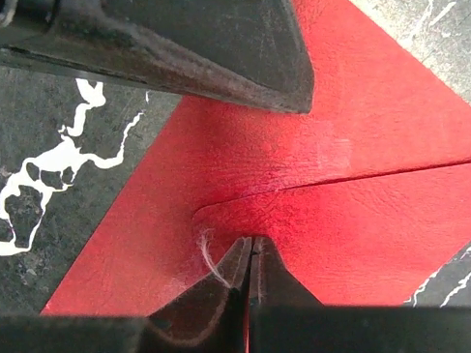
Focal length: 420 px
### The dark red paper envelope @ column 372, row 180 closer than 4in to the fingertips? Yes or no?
Yes.

